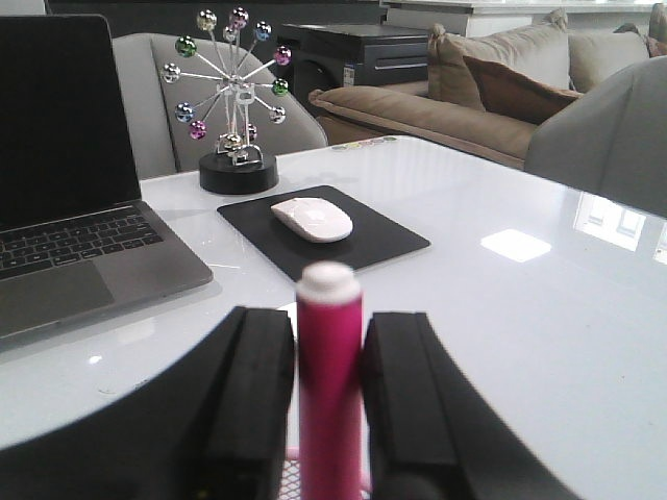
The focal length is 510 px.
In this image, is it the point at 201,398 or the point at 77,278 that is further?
the point at 77,278

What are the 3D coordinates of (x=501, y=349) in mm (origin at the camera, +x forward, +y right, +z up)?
(383, 125, -91)

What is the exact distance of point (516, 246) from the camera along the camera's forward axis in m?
0.54

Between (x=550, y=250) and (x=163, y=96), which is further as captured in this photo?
(x=163, y=96)

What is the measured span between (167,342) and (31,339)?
3.85 inches

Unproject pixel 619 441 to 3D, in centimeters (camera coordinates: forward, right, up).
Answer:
(31.0, 17.1, -12.9)

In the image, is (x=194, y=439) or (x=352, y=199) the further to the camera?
(x=352, y=199)

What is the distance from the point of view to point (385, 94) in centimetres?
150.7

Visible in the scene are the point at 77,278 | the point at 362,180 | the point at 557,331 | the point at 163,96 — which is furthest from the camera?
the point at 163,96

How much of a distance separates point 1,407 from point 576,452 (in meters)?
0.35

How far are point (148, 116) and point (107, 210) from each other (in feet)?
1.05

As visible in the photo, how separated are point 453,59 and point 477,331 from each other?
1.33m

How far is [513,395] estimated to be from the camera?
34.1 cm

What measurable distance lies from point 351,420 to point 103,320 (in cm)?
34.2

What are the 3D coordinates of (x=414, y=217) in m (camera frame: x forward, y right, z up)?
(0.598, 0.094, 0.011)

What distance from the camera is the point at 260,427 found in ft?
0.25

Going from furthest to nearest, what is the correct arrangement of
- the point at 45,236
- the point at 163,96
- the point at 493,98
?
the point at 493,98 → the point at 163,96 → the point at 45,236

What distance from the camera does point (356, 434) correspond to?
0.11m

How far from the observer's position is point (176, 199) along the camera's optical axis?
0.62 metres

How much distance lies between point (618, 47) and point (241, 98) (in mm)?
2221

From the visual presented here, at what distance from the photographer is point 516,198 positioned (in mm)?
657

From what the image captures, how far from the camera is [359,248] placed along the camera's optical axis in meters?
0.52

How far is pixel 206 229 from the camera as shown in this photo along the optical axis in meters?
0.55
